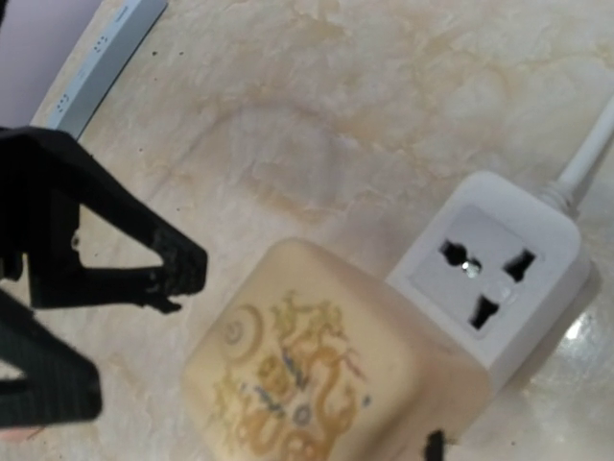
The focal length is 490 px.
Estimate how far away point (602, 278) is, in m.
0.156
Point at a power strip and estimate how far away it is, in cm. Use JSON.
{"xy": [113, 48], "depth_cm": 44.0}
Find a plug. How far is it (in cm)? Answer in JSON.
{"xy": [497, 266], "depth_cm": 15.1}
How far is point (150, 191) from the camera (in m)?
0.345
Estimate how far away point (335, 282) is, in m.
0.111
